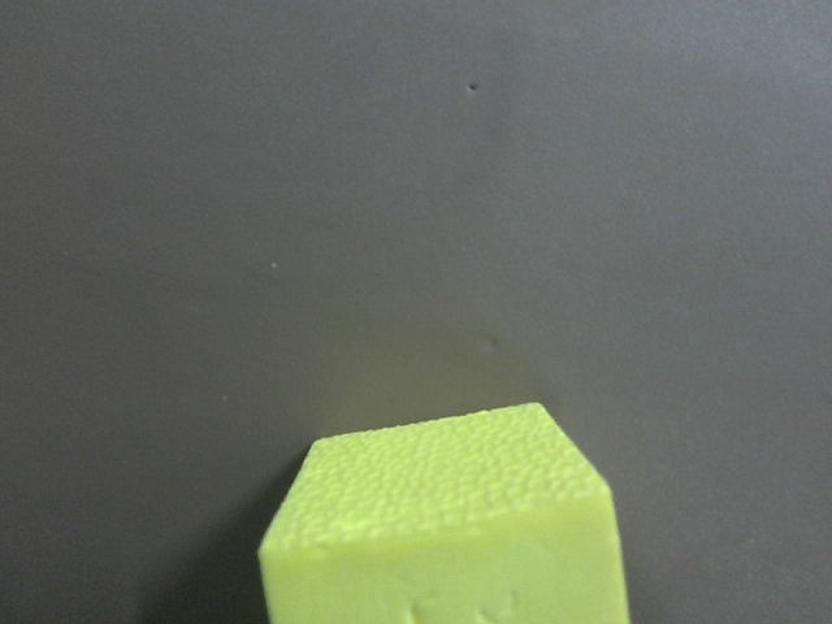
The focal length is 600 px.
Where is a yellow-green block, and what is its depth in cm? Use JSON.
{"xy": [475, 519], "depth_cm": 10.2}
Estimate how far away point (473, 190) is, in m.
0.154
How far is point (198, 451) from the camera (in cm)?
16.0
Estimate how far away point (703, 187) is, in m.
0.154
